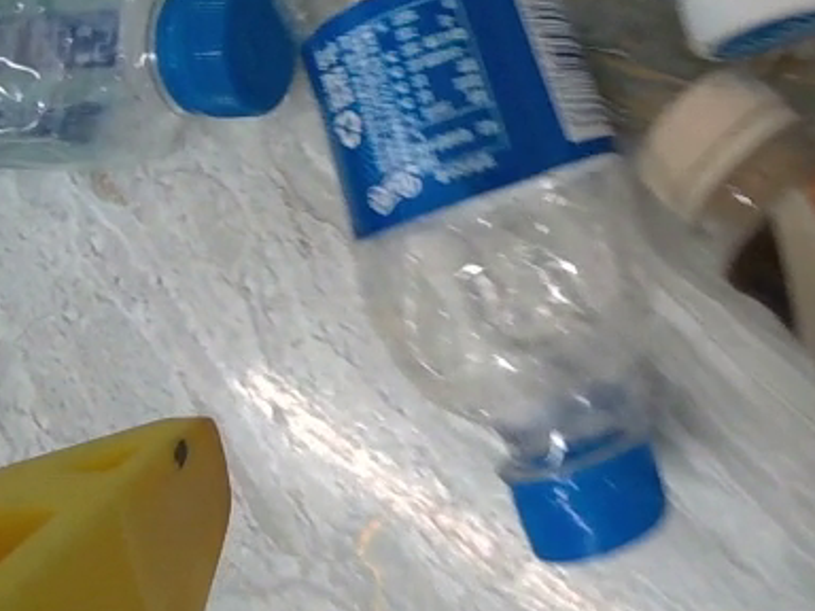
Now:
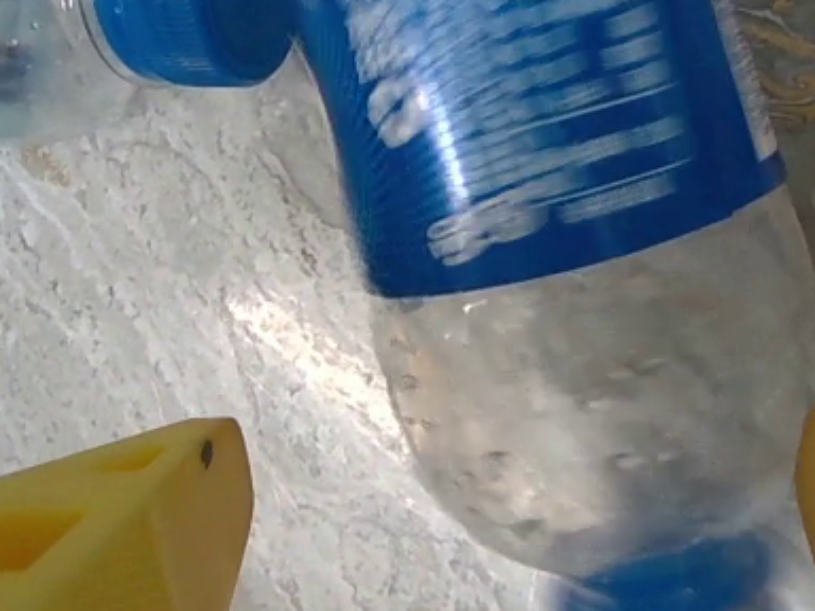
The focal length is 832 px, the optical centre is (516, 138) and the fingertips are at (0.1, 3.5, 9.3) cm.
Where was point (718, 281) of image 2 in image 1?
[541, 217]
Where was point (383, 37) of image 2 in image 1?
[341, 84]
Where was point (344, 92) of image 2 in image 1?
[325, 117]
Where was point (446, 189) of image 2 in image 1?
[374, 168]
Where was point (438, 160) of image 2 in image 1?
[369, 151]
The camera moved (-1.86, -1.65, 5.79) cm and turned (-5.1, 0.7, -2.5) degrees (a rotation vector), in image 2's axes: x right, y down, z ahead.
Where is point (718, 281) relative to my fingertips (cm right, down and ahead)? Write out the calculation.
In image 1: (541, 217)
Lens distortion: small
Corrected for the turn = (541, 217) rotated by (5.1, -0.7, 2.5) degrees = (529, 144)
Disparity in x = 529 - 718 = -189 px
Pixels from centre = 529 - 516 = 13 px
Depth = (focal length * move right - pixels from centre * move ahead) / disparity = (832 * (-1.86) - 13 * 5.79) / (-189) = (-1547.52 - 75.27) / (-189) = -1622.79 / (-189) = 8.6 cm
Right of the camera = (x - centre x) * depth / focal length = (718 - 516) * 8.6 / 832 = 2.1 cm
Down from the camera = (y - centre y) * depth / focal length = (281 - 138) * 8.6 / 832 = 1.5 cm
From the fingertips = (right, down, depth) - fingertips = (2.1, 1.5, 8.6) - (0.1, 3.5, 9.3) = (2.0, -2.0, -0.7) cm
Between the fingers? no
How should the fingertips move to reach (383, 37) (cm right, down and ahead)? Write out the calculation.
In image 1: (341, 84)
Lens distortion: small
Corrected for the turn = (341, 84) rotated by (5.1, -0.7, 2.5) degrees = (333, 1)
Disparity in x = 333 - 383 = -50 px
Pixels from centre = 333 - 516 = -183 px
Depth = (focal length * move right - pixels from centre * move ahead) / disparity = (832 * (-1.86) - (-183) * 5.79) / (-50) = (-1547.52 - (-1059.57)) / (-50) = -487.95 / (-50) = 9.8 cm
Right of the camera = (x - centre x) * depth / focal length = (383 - 516) * 9.8 / 832 = -1.6 cm
Down from the camera = (y - centre y) * depth / focal length = (37 - 138) * 9.8 / 832 = -1.2 cm
From the fingertips = (right, down, depth) - fingertips = (-1.6, -1.2, 9.8) - (0.1, 3.5, 9.3) = (-1.7, -4.7, 0.5) cm
Between the fingers? no
